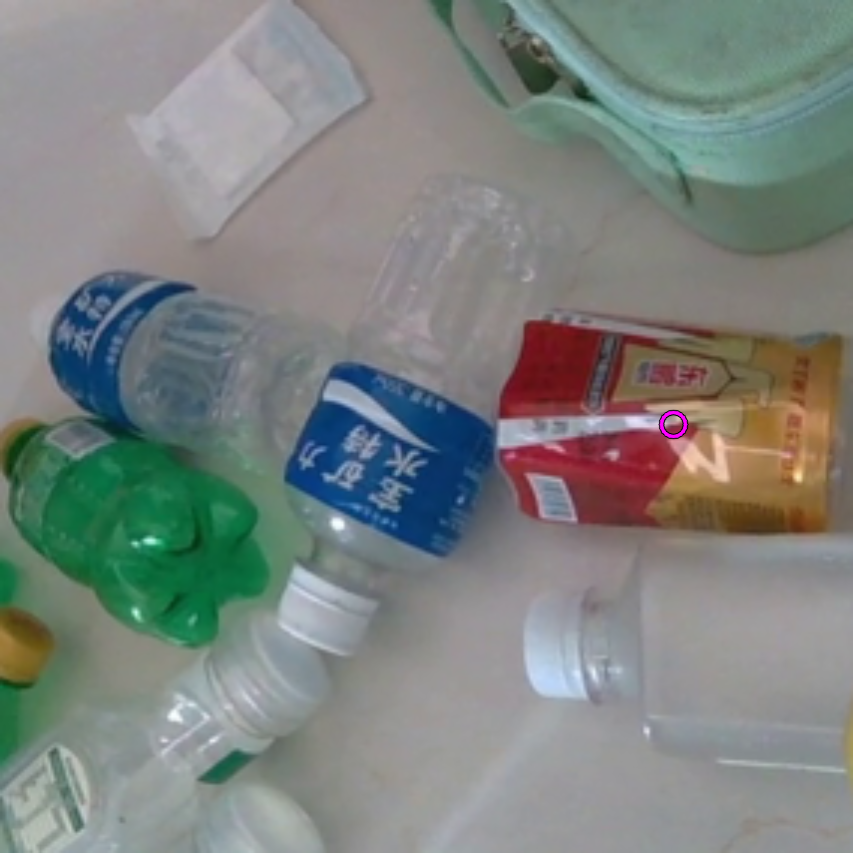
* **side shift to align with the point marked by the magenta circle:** 8.0 centimetres right.
